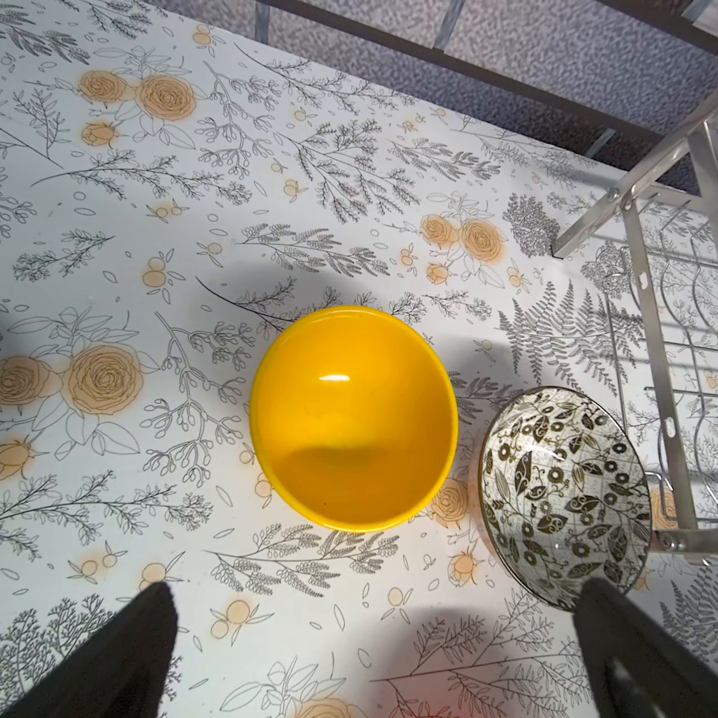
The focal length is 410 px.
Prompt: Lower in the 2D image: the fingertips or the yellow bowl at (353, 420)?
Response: The fingertips.

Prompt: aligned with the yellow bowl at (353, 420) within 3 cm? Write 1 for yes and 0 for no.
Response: 0

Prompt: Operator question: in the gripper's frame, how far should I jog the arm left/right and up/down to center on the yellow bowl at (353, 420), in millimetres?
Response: 11 mm to the left, 58 mm down.

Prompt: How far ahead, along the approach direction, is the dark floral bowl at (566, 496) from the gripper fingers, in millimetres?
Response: Roughly 153 mm.

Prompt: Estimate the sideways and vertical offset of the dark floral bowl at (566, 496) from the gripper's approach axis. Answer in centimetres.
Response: 13.4 cm to the right, 11.7 cm down.

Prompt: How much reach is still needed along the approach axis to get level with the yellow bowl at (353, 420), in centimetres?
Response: Roughly 15.3 cm.

